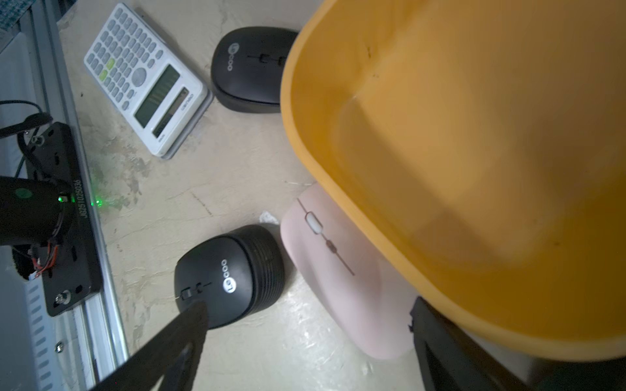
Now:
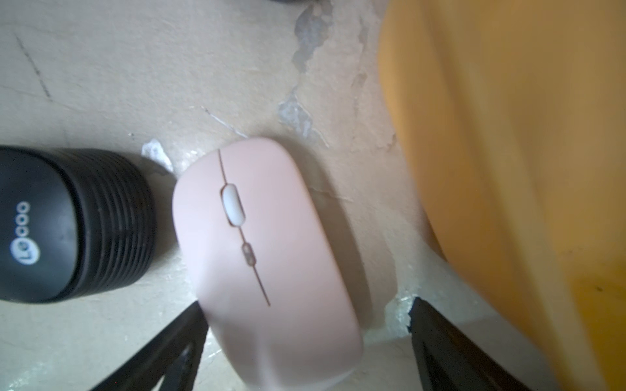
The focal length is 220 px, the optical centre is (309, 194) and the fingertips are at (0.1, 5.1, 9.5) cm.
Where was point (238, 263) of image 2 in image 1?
[327, 254]
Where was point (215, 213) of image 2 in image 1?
[305, 231]
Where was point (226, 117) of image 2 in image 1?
[296, 179]
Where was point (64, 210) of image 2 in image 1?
[241, 257]
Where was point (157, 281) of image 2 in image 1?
[290, 296]
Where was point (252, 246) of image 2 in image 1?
[331, 240]
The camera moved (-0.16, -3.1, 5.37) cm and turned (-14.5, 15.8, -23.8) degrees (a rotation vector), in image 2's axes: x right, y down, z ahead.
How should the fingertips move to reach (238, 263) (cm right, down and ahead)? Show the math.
Match in image 1: (327, 254)
Lens distortion: small
Without the rotation = (327, 254) rotated by (14.5, -15.8, 23.8) degrees = (253, 189)
Disparity in y = 189 - 263 = -74 px
Pixels from centre = 189 - 194 = -5 px
Depth = (focal length * move down - pixels from centre * move ahead) / disparity = (220 * (-3.1) - (-5) * 5.37) / (-74) = (-682 - (-26.85)) / (-74) = -655.15 / (-74) = 8.9 cm
Right of the camera: about -2.8 cm
Down from the camera: about 2.6 cm
Offset = (right, down, depth) - fingertips = (-2.8, 2.6, 8.9) - (0.1, 5.1, 9.5) = (-2.9, -2.5, -0.6) cm
Between the fingers? no
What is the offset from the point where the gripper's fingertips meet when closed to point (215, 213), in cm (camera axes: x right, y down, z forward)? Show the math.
Match in image 1: (305, 231)
Lens distortion: small
Without the rotation = (305, 231) rotated by (14.5, -15.8, 23.8) degrees = (240, 159)
Disparity in y = 159 - 213 = -54 px
Pixels from centre = 159 - 194 = -35 px
Depth = (focal length * move down - pixels from centre * move ahead) / disparity = (220 * (-3.1) - (-35) * 5.37) / (-54) = (-682 - (-187.95)) / (-54) = -494.05 / (-54) = 9.1 cm
Right of the camera = (x - centre x) * depth / focal length = (215 - 309) * 9.1 / 220 = -3.9 cm
Down from the camera = (y - centre y) * depth / focal length = (213 - 194) * 9.1 / 220 = 0.8 cm
Offset = (right, down, depth) - fingertips = (-3.9, 0.8, 9.1) - (0.1, 5.1, 9.5) = (-4.0, -4.3, -0.4) cm
Between the fingers? no
